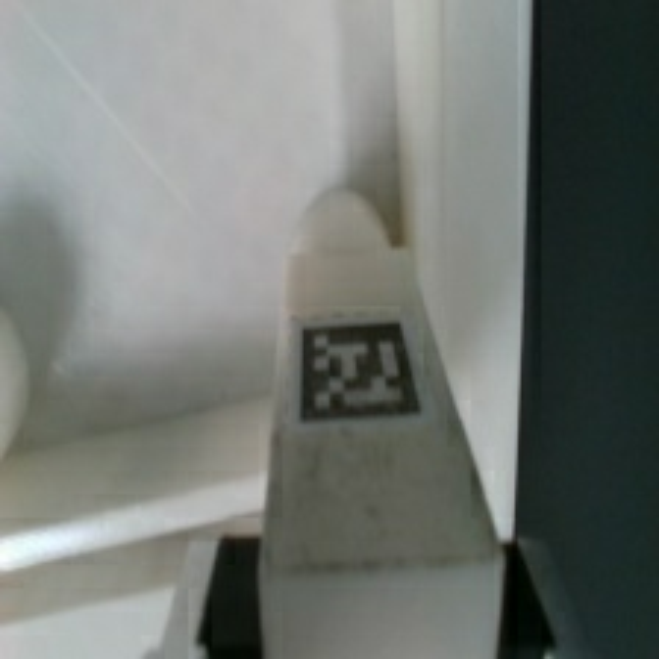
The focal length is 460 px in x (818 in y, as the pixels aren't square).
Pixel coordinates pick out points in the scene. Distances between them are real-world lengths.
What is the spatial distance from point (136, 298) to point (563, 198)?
13.4 cm

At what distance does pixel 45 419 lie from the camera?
0.491ft

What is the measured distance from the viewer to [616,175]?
0.146 meters

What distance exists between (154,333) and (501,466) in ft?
0.354

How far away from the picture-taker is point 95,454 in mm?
147

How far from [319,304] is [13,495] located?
0.346 feet

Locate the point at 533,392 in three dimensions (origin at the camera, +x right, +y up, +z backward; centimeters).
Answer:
(6.9, -1.3, -16.2)

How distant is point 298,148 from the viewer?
13.6 cm

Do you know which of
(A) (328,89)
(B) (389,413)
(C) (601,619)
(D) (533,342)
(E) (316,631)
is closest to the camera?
(E) (316,631)

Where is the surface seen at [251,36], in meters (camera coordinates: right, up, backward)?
(-0.023, 0.045, -0.128)

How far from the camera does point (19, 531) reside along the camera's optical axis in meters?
0.133

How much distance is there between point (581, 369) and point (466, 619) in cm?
12.1

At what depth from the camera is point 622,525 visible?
179 mm

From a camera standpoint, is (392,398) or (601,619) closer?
(392,398)

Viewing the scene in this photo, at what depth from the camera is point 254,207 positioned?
0.139 meters

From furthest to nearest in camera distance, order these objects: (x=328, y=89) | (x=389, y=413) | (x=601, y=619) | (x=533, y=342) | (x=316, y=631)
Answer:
(x=601, y=619) > (x=533, y=342) > (x=328, y=89) > (x=389, y=413) > (x=316, y=631)

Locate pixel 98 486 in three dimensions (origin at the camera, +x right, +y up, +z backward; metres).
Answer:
(-0.071, -0.027, -0.140)

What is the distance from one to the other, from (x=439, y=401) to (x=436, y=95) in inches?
1.86

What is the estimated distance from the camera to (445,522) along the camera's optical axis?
6.3cm

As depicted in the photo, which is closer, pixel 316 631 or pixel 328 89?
pixel 316 631

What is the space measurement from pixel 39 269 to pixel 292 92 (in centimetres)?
8.1

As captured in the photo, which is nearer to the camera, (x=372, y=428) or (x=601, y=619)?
(x=372, y=428)

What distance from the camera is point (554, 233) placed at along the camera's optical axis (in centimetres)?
14.9
